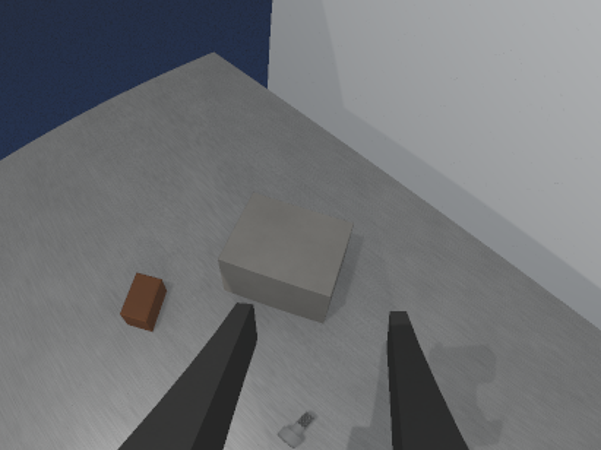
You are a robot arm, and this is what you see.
closer one? pixel 211,123 / the bolt near 296,430
Answer:
the bolt near 296,430
closer one? the block near 144,301 / pixel 75,173
Answer:
the block near 144,301
closer one? pixel 107,214 / pixel 263,341
Answer:
pixel 263,341
